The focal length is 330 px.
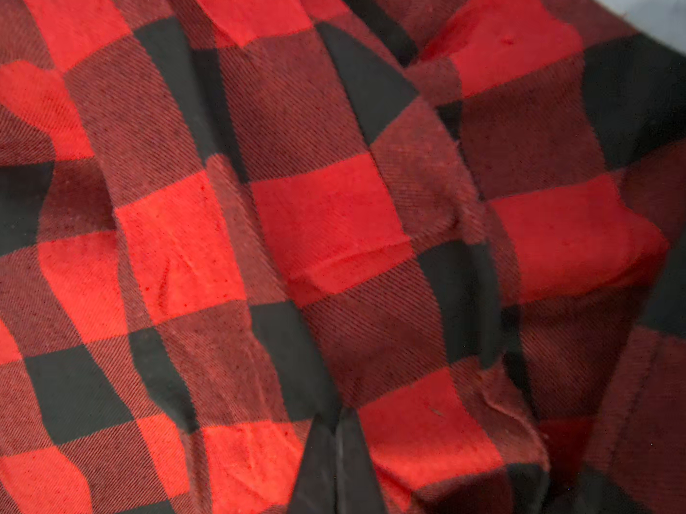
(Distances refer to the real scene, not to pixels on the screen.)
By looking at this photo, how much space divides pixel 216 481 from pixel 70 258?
3.50 inches

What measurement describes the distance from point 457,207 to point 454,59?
0.043 metres

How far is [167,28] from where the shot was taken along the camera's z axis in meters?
0.083

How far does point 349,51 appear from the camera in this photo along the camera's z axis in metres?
0.091

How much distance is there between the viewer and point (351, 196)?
9.6cm

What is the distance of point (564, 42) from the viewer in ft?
0.334

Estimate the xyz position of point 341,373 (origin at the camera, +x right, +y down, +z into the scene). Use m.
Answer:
(-0.001, 0.033, 0.102)

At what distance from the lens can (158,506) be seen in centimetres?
13.8

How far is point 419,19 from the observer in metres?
0.105

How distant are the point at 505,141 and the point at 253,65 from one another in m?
0.080

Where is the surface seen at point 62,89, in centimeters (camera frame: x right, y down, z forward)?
(-9.1, -5.1, 10.1)

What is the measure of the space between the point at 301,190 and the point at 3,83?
0.104 m

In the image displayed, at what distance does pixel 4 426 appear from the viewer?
0.135m

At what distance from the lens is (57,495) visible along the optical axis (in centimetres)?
14.1

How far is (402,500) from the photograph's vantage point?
107mm

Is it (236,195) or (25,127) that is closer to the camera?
(236,195)

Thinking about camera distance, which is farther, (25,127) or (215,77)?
(25,127)

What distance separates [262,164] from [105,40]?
0.052 meters

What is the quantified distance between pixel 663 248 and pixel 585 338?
1.28 inches

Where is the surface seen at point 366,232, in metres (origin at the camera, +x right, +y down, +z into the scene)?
(0.007, -0.007, 0.096)
